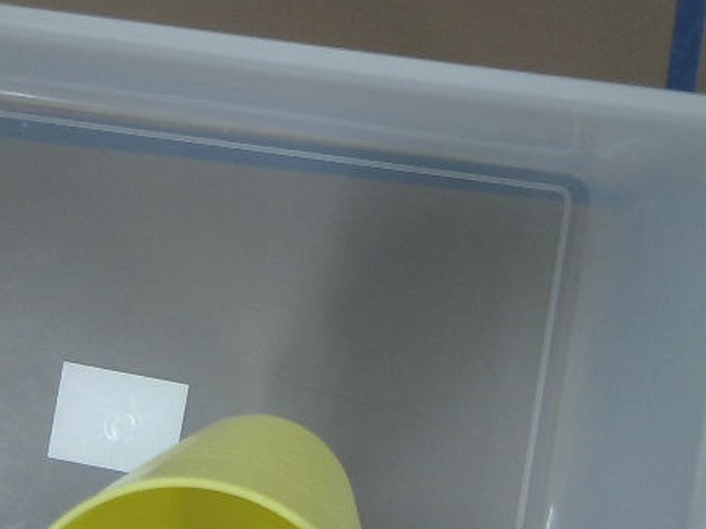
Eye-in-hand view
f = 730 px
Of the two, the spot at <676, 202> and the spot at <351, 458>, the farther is the spot at <351, 458>.
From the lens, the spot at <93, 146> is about 25 centimetres away.
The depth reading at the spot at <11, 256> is 25 centimetres.
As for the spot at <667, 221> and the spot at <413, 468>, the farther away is the spot at <413, 468>.
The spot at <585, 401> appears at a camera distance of 26 centimetres.
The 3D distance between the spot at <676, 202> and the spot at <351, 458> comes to 13 centimetres.
